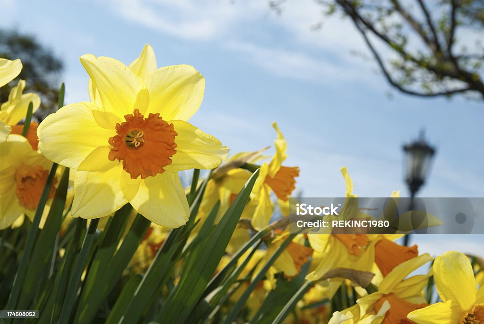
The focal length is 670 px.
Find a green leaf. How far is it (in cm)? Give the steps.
Position in the image: (30, 243)
Endpoints: (6, 322), (55, 163)
Size in pixels = √((55 − 6)² + (322 − 163)²) = 166 px
Real size ≈ 8.9 cm
Distance from the camera = focal length × real size / size in pixels = 670 × 8.9 / 166 = 35.9 cm
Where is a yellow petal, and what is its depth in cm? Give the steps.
Position in the image: (72, 135)
Endpoints: (38, 146), (113, 130)
Size in pixels = √((113 − 38)² + (146 − 130)²) = 77 px
Real size ≈ 3.7 cm
Distance from the camera = focal length × real size / size in pixels = 670 × 3.7 / 77 = 32.2 cm
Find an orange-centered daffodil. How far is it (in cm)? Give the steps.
Position in the image: (132, 138)
Endpoints: (98, 217), (163, 67)
Size in pixels = √((163 − 98)² + (217 − 67)²) = 163 px
Real size ≈ 8.0 cm
Distance from the camera = focal length × real size / size in pixels = 670 × 8.0 / 163 = 32.9 cm
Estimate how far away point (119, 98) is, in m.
0.332
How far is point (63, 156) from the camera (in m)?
0.322
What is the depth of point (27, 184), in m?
0.392
